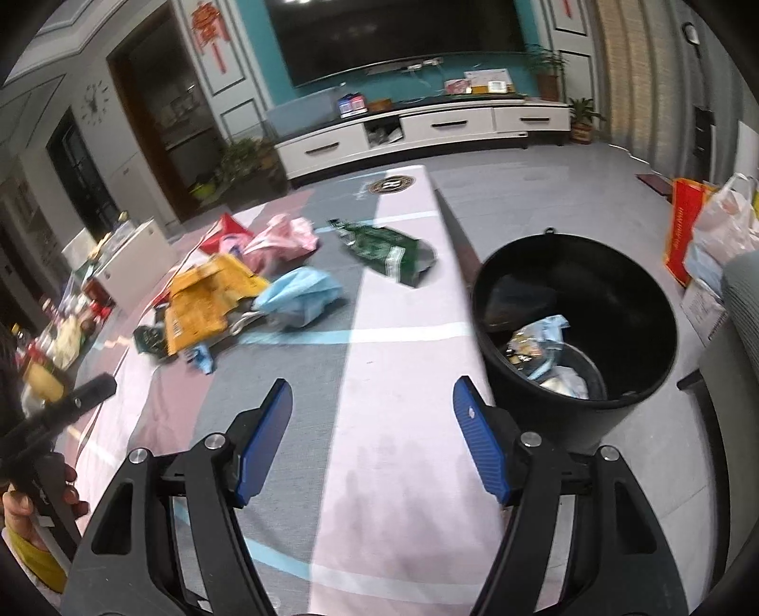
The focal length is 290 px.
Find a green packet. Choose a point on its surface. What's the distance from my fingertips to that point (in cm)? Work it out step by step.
Where the fingertips would meet: pixel (378, 388), depth ≈ 12.9 cm
Green packet: pixel (391, 253), depth ≈ 30.5 cm
Forward = object depth - fingertip depth = 30.5 - 12.9 = 17.6 cm
Right of the fingertips ≈ 1.6 cm
Down from the fingertips ≈ -9.4 cm
Straight-line distance = √(forward² + right² + down²) = √(17.6² + 1.6² + (-9.4)²) = 20.0 cm
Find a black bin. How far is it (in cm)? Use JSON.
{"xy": [620, 317], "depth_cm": 26.3}
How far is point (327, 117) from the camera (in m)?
1.605
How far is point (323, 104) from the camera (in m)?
1.526
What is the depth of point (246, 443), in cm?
7.4
